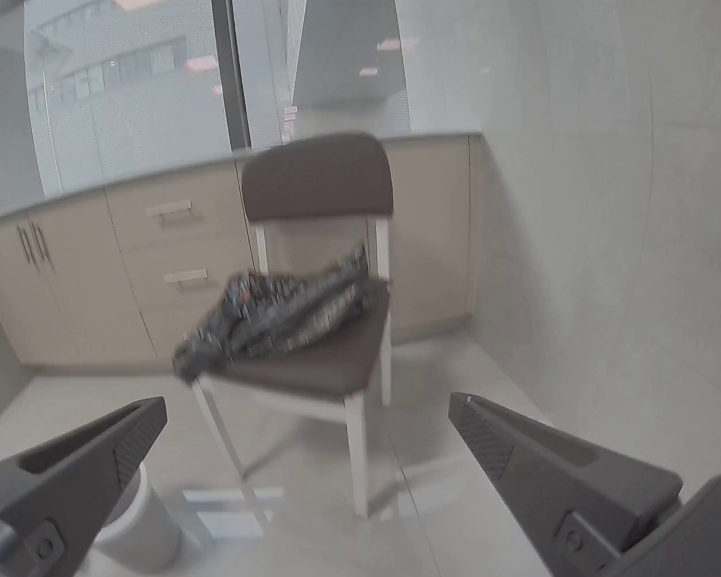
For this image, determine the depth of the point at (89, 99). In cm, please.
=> 88.3 cm.
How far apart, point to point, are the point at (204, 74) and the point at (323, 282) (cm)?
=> 126.9 cm.
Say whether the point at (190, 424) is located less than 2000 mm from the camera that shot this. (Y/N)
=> Y.
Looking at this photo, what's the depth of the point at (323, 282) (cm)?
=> 48.8 cm.
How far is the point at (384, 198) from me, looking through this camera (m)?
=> 0.657 m.
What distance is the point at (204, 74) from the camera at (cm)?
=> 102.0 cm.
